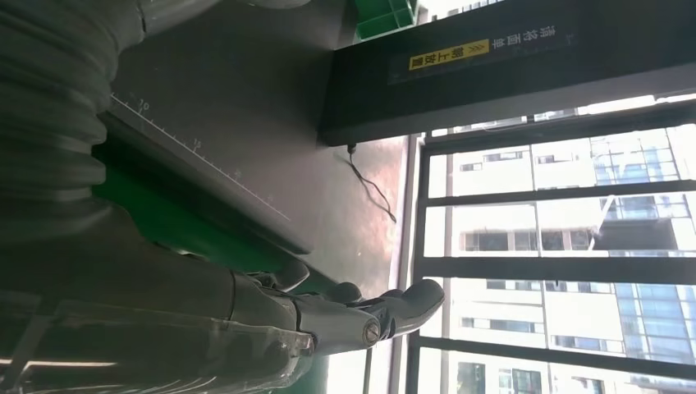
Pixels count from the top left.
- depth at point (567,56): 13.1 in.
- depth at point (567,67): 12.9 in.
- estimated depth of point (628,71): 12.0 in.
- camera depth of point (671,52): 11.7 in.
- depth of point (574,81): 12.6 in.
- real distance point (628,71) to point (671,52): 1.3 in.
